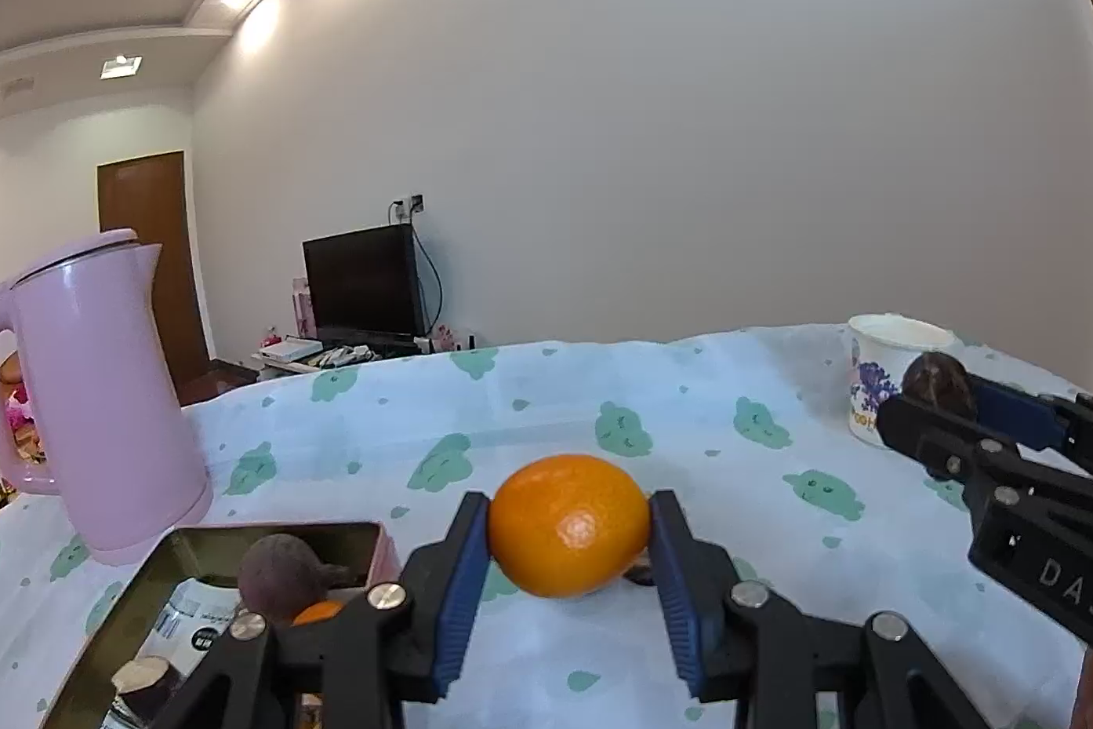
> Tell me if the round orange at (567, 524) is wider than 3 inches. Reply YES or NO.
NO
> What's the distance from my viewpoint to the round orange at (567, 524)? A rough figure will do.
4 inches
